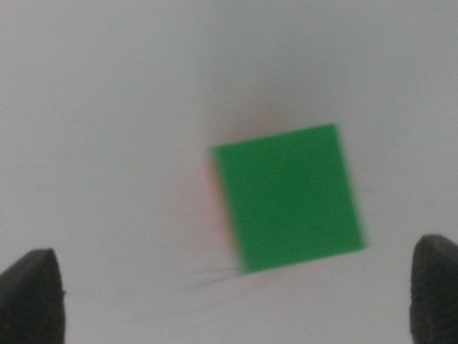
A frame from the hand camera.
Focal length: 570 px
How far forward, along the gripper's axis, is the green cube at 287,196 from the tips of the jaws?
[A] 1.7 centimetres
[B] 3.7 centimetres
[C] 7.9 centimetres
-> [C] 7.9 centimetres
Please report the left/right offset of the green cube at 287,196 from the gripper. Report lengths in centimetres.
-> right: 1.7 centimetres
